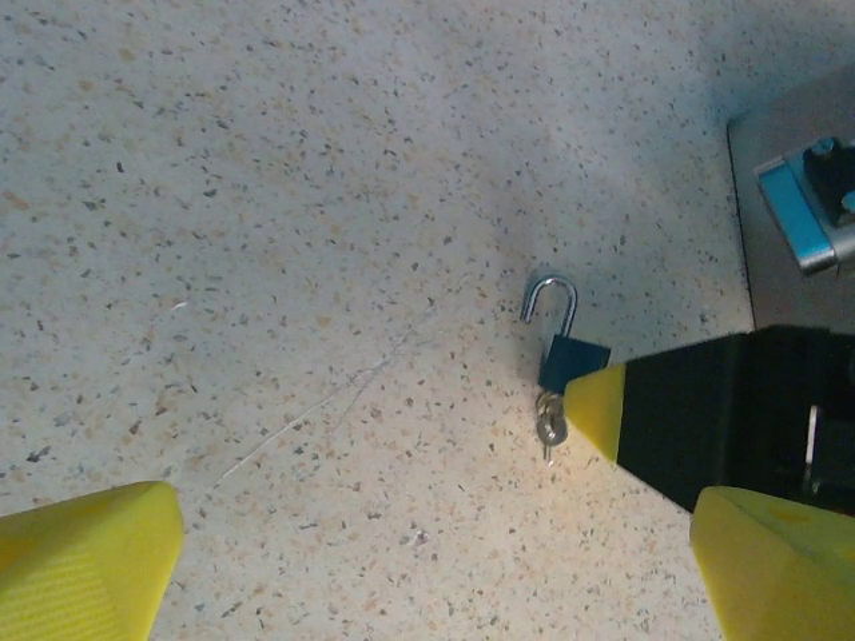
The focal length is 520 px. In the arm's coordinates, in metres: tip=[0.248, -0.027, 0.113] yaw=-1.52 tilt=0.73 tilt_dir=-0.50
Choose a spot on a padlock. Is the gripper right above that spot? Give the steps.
Padlock: pixel (572, 361)
Spot straight below the gripper: (313, 448)
Offset right in the image: about 0.105 m
Offset up in the image: about 0.034 m
Image right, in the arm's axes = (cos(yaw), sin(yaw)) = (cos(-1.52), sin(-1.52)) = (0.051, -0.999)
Image up, in the arm's axes = (-sin(yaw), cos(yaw)) = (0.999, 0.051)
Move = offset right * image right + offset up * image up = 0.105 * (0.051, -0.999) + 0.034 * (0.999, 0.051) = (0.039, -0.103) m
New position = tip + move = (0.248, -0.027) + (0.039, -0.103) = (0.287, -0.130) m
Distance to move = sqrt(0.039^2 + (-0.103)^2) = 0.110 m
Lined up (within 0.02 m)? 0.110 >= 0.02, so no
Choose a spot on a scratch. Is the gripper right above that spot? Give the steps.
Scratch: pixel (321, 407)
Spot straight below the gripper: (313, 448)
Offset right in the image: about 0.003 m
Offset up in the image: about 0.015 m
Image right, in the arm's axes = (cos(yaw), sin(yaw)) = (cos(-1.52), sin(-1.52)) = (0.051, -0.999)
Image up, in the arm's axes = (-sin(yaw), cos(yaw)) = (0.999, 0.051)
Move = offset right * image right + offset up * image up = 0.003 * (0.051, -0.999) + 0.015 * (0.999, 0.051) = (0.015, -0.002) m
New position = tip + move = (0.248, -0.027) + (0.015, -0.002) = (0.263, -0.029) m
Distance to move = sqrt(0.015^2 + (-0.002)^2) = 0.015 m
Lined up (within 0.02 m)? 0.015 < 0.02, so yes
